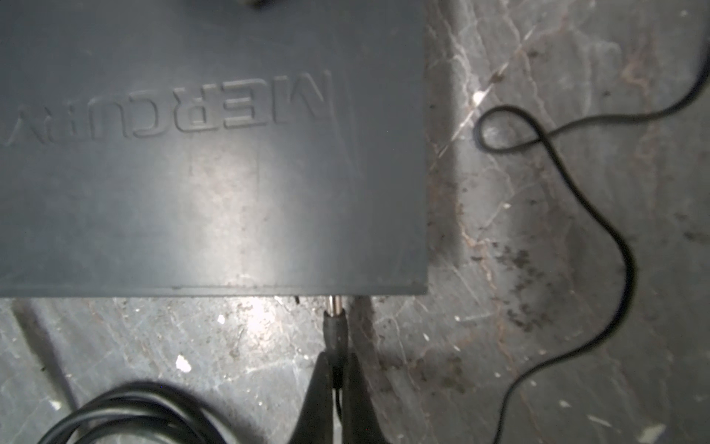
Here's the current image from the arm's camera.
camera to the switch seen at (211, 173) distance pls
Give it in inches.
3.0 in
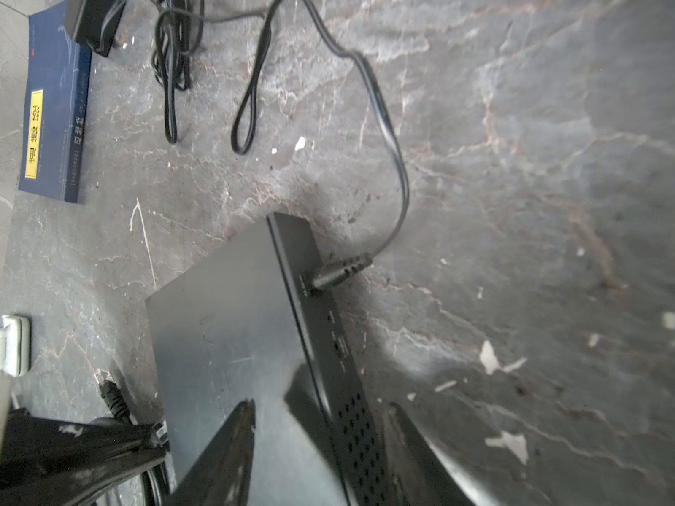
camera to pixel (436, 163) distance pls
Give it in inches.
4.1 in
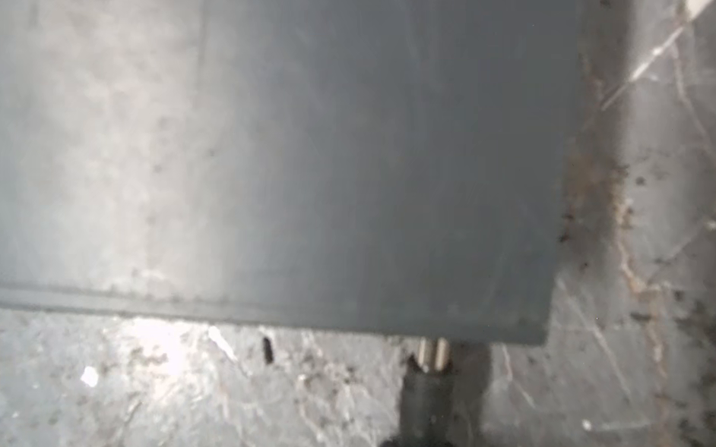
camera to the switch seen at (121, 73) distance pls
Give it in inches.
2.8 in
